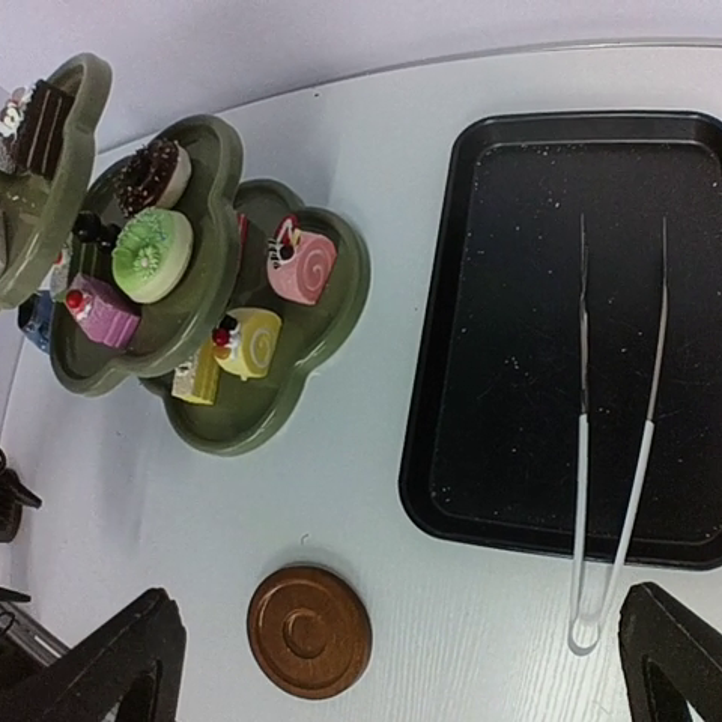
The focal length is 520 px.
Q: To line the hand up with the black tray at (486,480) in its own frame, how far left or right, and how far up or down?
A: 6.0 centimetres right / 14.2 centimetres down
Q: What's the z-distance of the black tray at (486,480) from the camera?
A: 35.1 centimetres
